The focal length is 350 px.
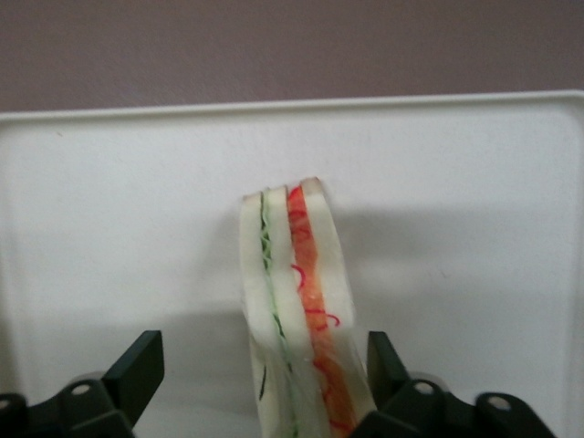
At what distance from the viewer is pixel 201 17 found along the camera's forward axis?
0.646 ft

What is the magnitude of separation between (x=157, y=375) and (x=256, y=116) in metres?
0.14

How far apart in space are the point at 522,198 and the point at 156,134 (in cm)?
22.4

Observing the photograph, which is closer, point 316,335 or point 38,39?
point 316,335

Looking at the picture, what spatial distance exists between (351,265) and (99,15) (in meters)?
0.20

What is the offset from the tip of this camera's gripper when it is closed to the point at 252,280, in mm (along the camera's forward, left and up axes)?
(5, 8, 25)

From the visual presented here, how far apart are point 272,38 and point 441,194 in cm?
13.5

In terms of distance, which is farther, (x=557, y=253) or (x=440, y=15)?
(x=557, y=253)

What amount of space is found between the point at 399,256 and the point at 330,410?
10.2 centimetres

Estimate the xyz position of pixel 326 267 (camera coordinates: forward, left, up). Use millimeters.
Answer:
(165, -15, -21)

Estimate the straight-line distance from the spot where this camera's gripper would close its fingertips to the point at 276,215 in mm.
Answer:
63

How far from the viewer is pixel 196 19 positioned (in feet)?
0.65

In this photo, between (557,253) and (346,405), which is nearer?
(346,405)

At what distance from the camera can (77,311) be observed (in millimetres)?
217

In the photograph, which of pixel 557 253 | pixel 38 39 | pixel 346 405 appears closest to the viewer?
pixel 346 405

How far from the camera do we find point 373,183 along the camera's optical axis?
0.21m

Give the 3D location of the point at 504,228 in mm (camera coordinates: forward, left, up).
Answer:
(220, -131, -3)

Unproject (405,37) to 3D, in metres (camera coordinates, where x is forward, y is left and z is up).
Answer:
(0.202, -0.064, 0.107)

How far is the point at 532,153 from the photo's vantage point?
0.702 feet

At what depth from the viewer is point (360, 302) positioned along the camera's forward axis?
223mm

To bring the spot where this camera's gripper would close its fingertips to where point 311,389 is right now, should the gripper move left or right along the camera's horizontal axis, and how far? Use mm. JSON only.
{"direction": "right", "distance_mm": 20}

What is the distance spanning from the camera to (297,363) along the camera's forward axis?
155 millimetres

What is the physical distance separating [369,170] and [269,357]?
0.394ft

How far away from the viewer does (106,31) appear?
0.643ft

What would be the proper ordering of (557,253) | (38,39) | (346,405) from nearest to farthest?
(346,405) < (38,39) < (557,253)

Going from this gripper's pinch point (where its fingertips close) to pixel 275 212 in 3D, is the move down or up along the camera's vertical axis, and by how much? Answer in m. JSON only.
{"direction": "up", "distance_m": 0.059}

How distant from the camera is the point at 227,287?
21.9cm
